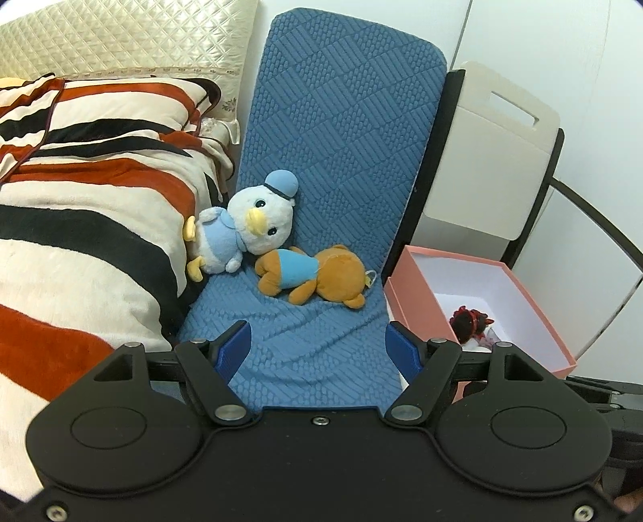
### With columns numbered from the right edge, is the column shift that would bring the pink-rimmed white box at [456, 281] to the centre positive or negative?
positive

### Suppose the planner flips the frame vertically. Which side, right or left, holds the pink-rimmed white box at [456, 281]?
right

